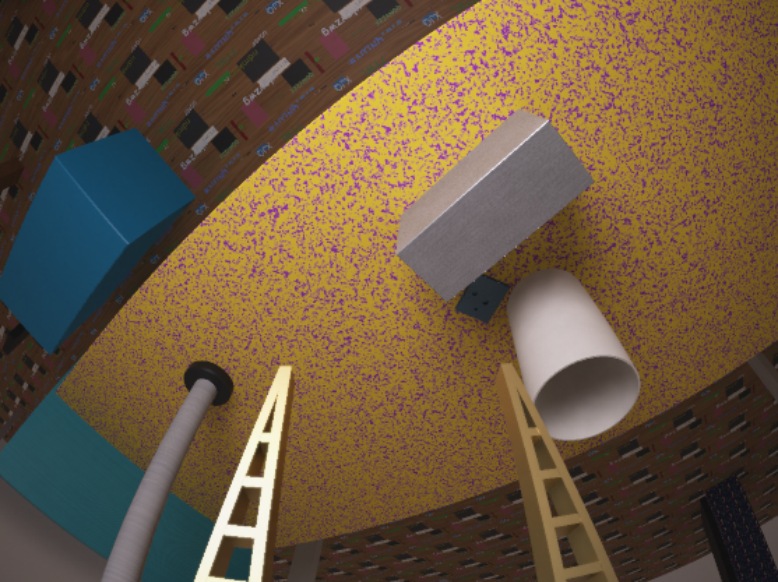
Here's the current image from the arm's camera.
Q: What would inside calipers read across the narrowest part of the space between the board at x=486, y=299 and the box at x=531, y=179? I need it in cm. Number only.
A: 5
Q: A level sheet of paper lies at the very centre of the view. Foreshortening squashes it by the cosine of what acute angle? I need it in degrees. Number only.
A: 30
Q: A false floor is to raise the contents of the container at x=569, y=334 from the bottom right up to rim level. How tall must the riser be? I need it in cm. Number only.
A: 18
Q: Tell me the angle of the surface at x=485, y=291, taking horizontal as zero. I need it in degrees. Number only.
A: 1
